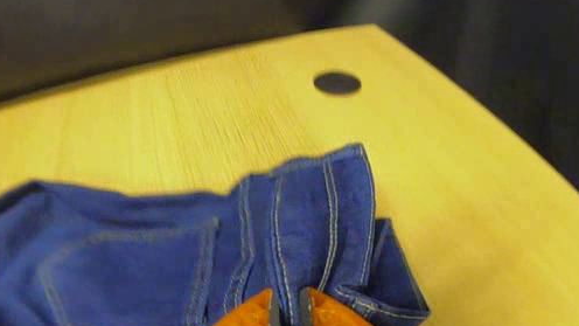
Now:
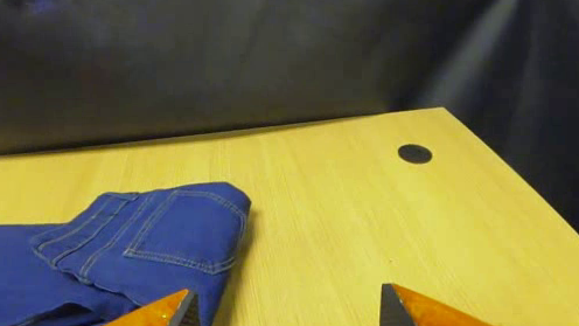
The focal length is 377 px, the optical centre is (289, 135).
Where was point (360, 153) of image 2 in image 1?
[260, 87]
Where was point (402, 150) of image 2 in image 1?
[319, 79]
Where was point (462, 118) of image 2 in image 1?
[401, 38]
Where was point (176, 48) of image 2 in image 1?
out of view
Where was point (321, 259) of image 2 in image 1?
hidden
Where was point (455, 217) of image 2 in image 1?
[401, 171]
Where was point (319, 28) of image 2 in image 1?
out of view
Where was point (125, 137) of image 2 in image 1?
out of view
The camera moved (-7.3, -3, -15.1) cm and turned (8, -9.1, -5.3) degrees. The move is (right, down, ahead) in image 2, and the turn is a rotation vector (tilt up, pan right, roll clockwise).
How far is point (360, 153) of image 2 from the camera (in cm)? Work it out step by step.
In image 1: (260, 87)
Lens distortion: too large to triangulate
Depth by eye ≈ 58.2 cm
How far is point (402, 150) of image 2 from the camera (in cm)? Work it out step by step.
In image 1: (319, 79)
Lens distortion: too large to triangulate
Depth by eye ≈ 58.6 cm
